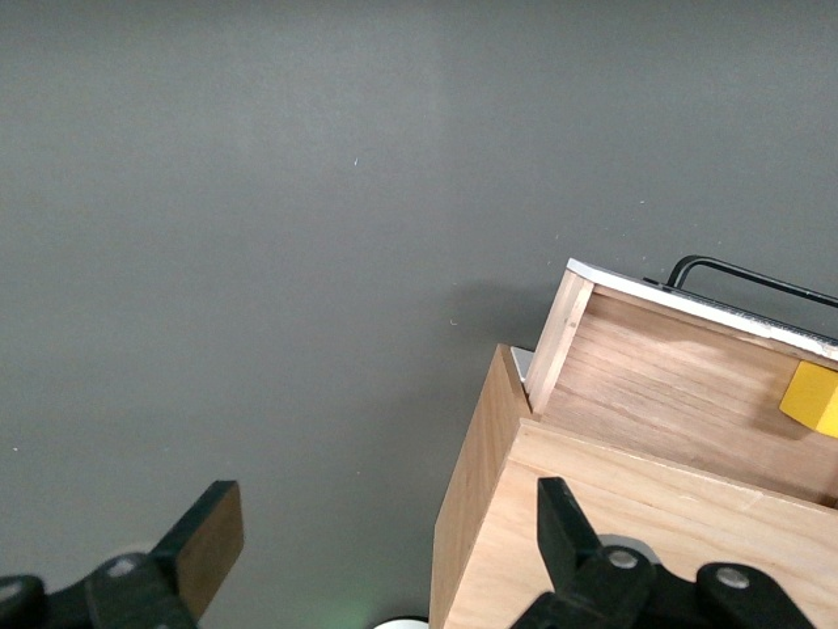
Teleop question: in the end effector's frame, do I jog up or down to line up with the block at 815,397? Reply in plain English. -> Move down.
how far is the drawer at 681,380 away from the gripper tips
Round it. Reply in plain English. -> Estimated at 37 centimetres.
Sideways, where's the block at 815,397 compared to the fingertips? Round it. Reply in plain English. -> I'd say 33 centimetres right.
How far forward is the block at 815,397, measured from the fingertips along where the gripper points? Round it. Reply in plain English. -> 25 centimetres or so.
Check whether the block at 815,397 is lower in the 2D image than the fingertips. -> No.
